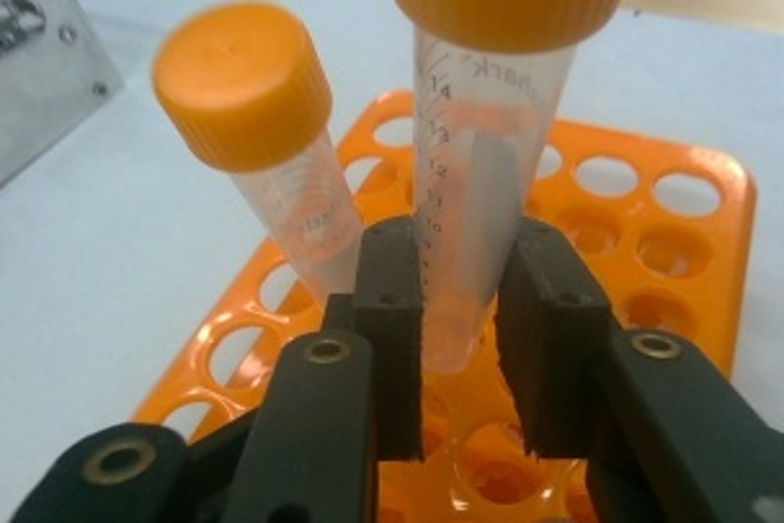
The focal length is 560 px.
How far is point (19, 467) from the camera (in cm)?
17.9
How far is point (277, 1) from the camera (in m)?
0.342
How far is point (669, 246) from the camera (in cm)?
14.7
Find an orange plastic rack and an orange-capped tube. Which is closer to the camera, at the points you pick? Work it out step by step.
Orange plastic rack: at (648, 199), depth ≈ 15.5 cm
Orange-capped tube: at (238, 70), depth ≈ 6.8 cm
Compare the depths: 6.8 < 15.5
Closer to the camera: orange-capped tube
